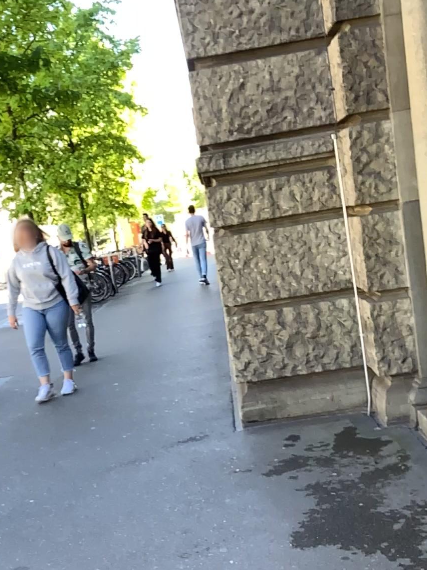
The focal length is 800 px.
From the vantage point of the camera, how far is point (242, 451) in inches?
182

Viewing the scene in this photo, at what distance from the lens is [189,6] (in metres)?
4.92

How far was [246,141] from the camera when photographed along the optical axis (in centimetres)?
502

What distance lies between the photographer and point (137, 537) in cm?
359

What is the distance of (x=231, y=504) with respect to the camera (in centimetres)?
384

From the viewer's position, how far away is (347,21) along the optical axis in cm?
463

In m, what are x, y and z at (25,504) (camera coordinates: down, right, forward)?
(1.18, -1.02, 4.24)

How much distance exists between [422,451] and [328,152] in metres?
1.94

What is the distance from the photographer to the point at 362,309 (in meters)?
4.84

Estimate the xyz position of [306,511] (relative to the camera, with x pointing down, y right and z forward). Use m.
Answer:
(1.03, 0.42, 3.61)

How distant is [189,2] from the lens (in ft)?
16.1

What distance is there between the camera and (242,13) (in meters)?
4.93

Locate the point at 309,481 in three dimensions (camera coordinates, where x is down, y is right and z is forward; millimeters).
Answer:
(992, 487, 3993)
